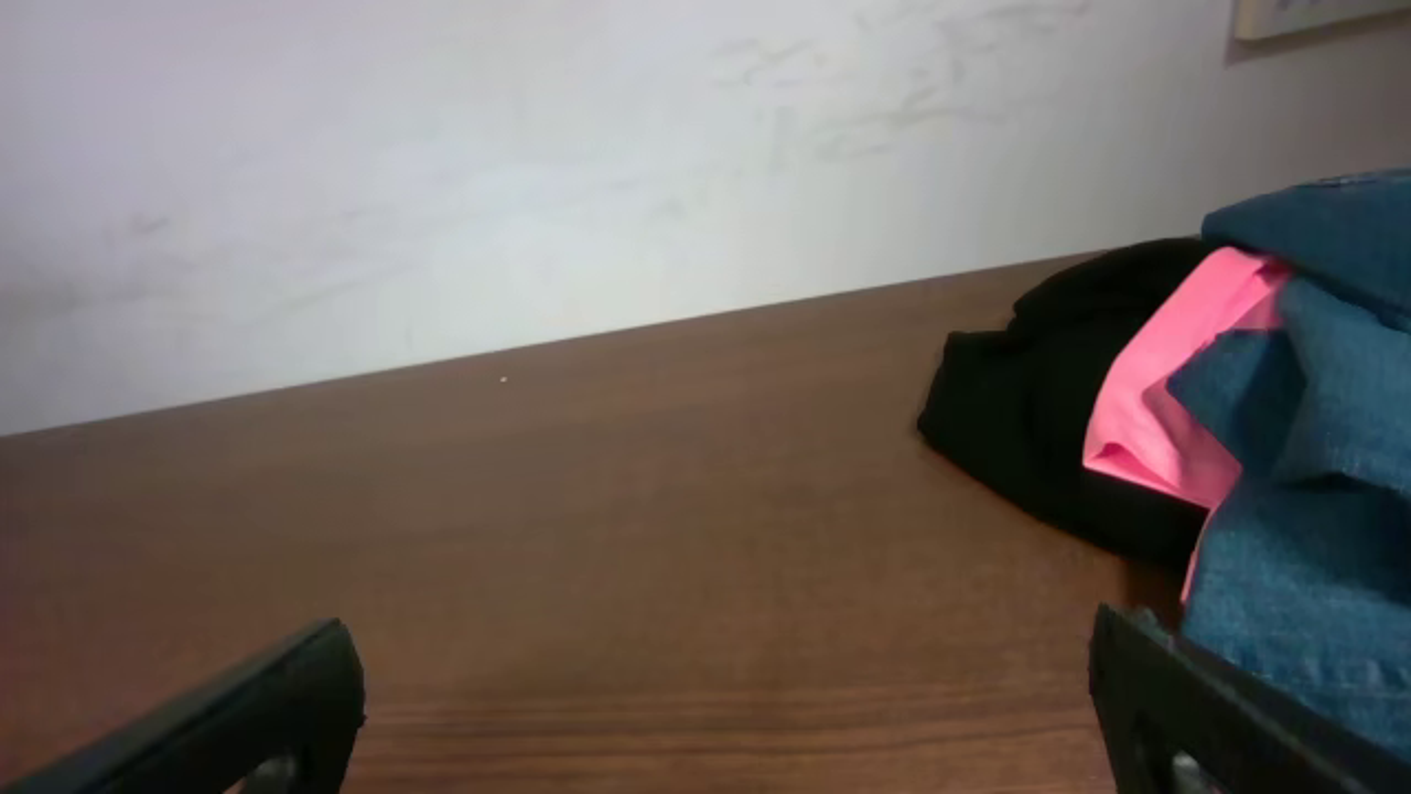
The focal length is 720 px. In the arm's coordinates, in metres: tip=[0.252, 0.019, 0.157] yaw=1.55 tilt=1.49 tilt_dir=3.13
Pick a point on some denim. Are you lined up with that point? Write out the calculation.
Denim: at (1295, 389)
Where the gripper would land if it went straight down: below the image
Error right in the image ~ 0.203 m
Error up in the image ~ 0.161 m
Image right, in the arm's axes = (cos(yaw), sin(yaw)) = (cos(1.55), sin(1.55)) = (0.021, 1.000)
Image up, in the arm's axes = (-sin(yaw), cos(yaw)) = (-1.000, 0.021)
Move = error right * image right + error up * image up = 0.203 * (0.021, 1.000) + 0.161 * (-1.000, 0.021) = (-0.157, 0.206) m
Goal = tip + move = (0.252, 0.019) + (-0.157, 0.206) = (0.095, 0.225) m
Distance to move = sqrt((-0.157)**2 + 0.206**2) = 0.259 m
Lined up (within 0.02 m)? 0.259 >= 0.02, so no
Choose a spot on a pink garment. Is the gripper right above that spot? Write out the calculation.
Pink garment: at (1149, 444)
Where the gripper would land if it went straight down: below the image
Error right in the image ~ 0.166 m
Error up in the image ~ 0.181 m
Image right, in the arm's axes = (cos(yaw), sin(yaw)) = (cos(1.55), sin(1.55)) = (0.021, 1.000)
Image up, in the arm's axes = (-sin(yaw), cos(yaw)) = (-1.000, 0.021)
Move = error right * image right + error up * image up = 0.166 * (0.021, 1.000) + 0.181 * (-1.000, 0.021) = (-0.178, 0.170) m
Goal = tip + move = (0.252, 0.019) + (-0.178, 0.170) = (0.074, 0.189) m
Distance to move = sqrt((-0.178)**2 + 0.170**2) = 0.246 m
Lined up (within 0.02 m)? 0.246 >= 0.02, so no
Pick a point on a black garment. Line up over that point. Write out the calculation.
Black garment: at (1017, 384)
Where the gripper would land if it went straight down: below the image
Error right in the image ~ 0.143 m
Error up in the image ~ 0.264 m
Image right, in the arm's axes = (cos(yaw), sin(yaw)) = (cos(1.55), sin(1.55)) = (0.021, 1.000)
Image up, in the arm's axes = (-sin(yaw), cos(yaw)) = (-1.000, 0.021)
Move = error right * image right + error up * image up = 0.143 * (0.021, 1.000) + 0.264 * (-1.000, 0.021) = (-0.261, 0.149) m
Goal = tip + move = (0.252, 0.019) + (-0.261, 0.149) = (-0.009, 0.168) m
Distance to move = sqrt((-0.261)**2 + 0.149**2) = 0.301 m
Lined up already (within 0.02 m)? 0.301 >= 0.02, so no
